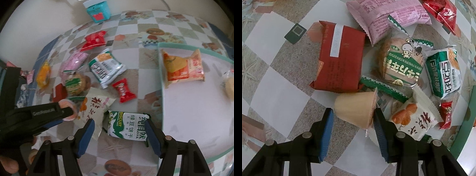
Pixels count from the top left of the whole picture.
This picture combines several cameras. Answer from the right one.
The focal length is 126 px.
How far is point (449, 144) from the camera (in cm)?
14.9
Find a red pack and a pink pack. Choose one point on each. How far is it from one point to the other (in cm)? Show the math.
Red pack: at (340, 55), depth ≈ 11.5 cm
Pink pack: at (387, 12), depth ≈ 11.4 cm
Gap across the image ≈ 6.7 cm
Depth gap = 11.5 − 11.4 = 0.1 cm
Straight-line distance = √(gap across the image² + depth gap²) = √(6.7² + 0.1²) = 6.7 cm
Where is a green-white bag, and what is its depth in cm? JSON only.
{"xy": [444, 71], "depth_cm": 12.5}
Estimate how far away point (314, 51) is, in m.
0.14
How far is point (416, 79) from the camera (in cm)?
12.3
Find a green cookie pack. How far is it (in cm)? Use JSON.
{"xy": [402, 63], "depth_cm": 11.9}
